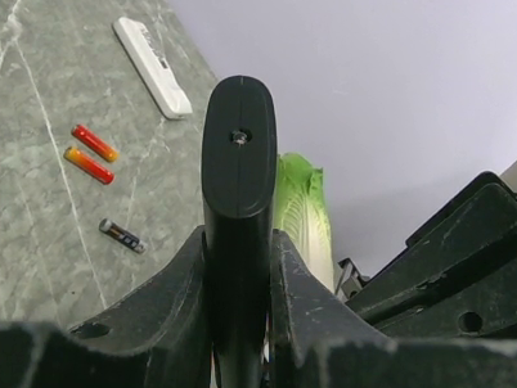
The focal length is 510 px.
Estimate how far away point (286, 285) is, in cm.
9.9
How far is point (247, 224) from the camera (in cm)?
8.8
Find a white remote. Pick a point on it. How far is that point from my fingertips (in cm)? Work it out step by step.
Where the fingertips would meet: at (247, 240), depth ≈ 14.9 cm
White remote: at (149, 62), depth ≈ 57.3 cm
Ahead = object depth - fingertip depth = 57.3 - 14.9 = 42.4 cm
Right of the fingertips ≈ -12.8 cm
Down from the fingertips ≈ -15.3 cm
Distance = √(ahead² + right² + down²) = √(42.4² + (-12.8)² + (-15.3)²) = 46.9 cm
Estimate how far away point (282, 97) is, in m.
0.80
